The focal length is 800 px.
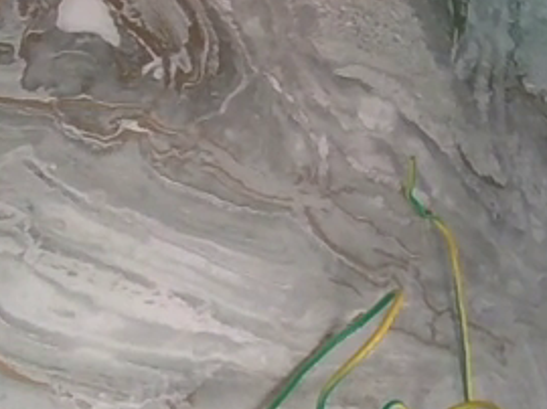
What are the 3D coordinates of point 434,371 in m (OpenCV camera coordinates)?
(0.070, 0.073, 0.340)

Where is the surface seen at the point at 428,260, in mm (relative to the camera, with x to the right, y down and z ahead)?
(68, 25, 347)

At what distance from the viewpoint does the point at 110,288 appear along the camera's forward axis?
24.7cm

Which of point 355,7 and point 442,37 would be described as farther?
point 442,37

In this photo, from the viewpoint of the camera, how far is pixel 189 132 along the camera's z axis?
27.6 centimetres

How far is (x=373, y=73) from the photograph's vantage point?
13.50 inches

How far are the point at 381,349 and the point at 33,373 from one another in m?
0.15

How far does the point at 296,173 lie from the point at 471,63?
0.439 ft

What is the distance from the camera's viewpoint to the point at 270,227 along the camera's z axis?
0.959 feet

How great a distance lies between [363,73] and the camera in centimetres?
33.8

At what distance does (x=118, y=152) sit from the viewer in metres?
0.26

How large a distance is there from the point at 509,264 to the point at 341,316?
0.12m

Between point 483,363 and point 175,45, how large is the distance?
20.2 cm

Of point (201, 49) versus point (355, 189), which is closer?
point (201, 49)

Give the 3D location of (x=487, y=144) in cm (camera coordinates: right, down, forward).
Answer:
(10.4, -2.9, 38.9)

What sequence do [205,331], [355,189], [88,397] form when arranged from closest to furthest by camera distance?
[88,397] → [205,331] → [355,189]

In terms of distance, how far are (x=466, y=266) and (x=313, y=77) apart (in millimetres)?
117

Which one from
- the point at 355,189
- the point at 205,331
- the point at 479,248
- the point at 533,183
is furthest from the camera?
the point at 533,183

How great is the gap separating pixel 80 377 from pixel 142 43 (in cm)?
11.1

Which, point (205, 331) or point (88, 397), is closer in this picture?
point (88, 397)

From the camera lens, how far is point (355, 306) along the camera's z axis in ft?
1.03

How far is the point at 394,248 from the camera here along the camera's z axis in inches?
13.17

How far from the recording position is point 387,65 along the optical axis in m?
0.35
